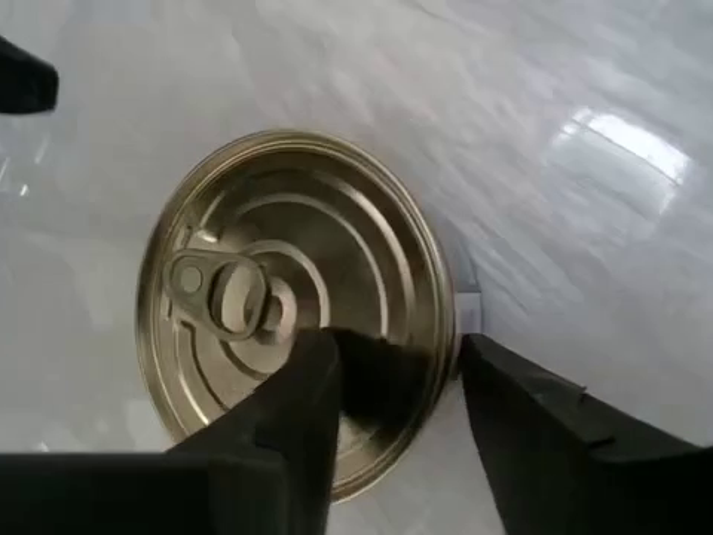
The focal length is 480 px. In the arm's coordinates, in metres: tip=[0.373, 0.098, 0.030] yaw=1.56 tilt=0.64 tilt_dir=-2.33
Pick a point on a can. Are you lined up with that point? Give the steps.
Can: pixel (293, 229)
Where the gripper would land if lowered vertically: (402, 350)
Offset right in the picture ≈ -0.020 m
Offset up in the picture ≈ 0.027 m
Picture right, in the arm's axes = (cos(yaw), sin(yaw)) = (cos(1.56), sin(1.56)) = (0.011, 1.000)
Picture up, in the arm's axes = (-sin(yaw), cos(yaw)) = (-1.000, 0.011)
Move = offset right × picture right + offset up × picture up = -0.020 × (0.011, 1.000) + 0.027 × (-1.000, 0.011) = (-0.027, -0.020) m
New position = tip + move = (0.373, 0.098) + (-0.027, -0.020) = (0.346, 0.078) m
Distance to move = √((-0.027)² + (-0.020)²) = 0.034 m
Lined up (within 0.02 m)? 0.034 ≥ 0.02, so no
